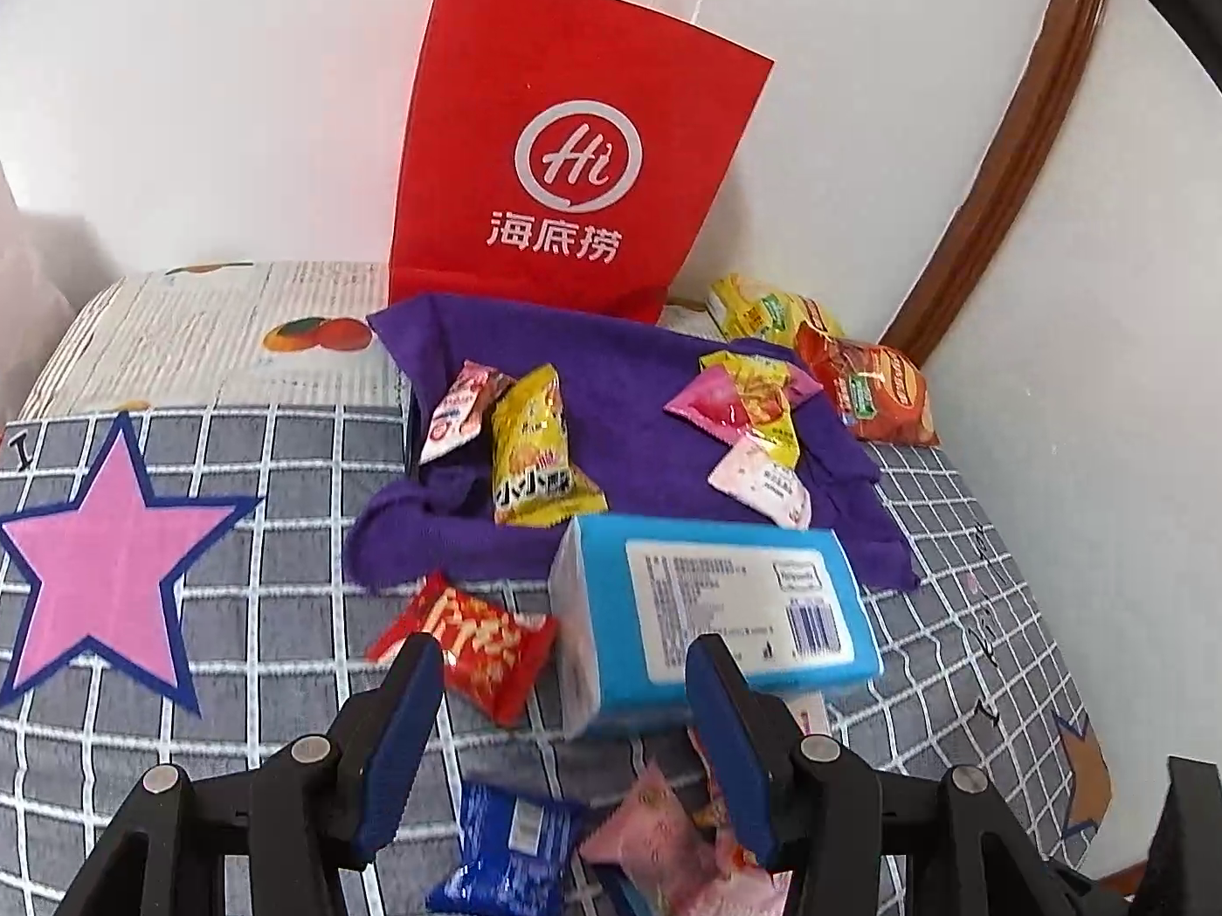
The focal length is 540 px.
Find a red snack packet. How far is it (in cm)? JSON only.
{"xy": [493, 651], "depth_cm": 22.2}
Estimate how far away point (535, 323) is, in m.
0.377
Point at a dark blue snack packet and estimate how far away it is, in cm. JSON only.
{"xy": [518, 841], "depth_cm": 17.8}
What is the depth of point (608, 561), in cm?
22.3
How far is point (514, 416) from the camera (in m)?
0.286
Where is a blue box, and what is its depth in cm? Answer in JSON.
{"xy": [634, 585], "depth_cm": 21.8}
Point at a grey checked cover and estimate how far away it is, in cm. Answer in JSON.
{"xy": [978, 620], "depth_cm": 35.4}
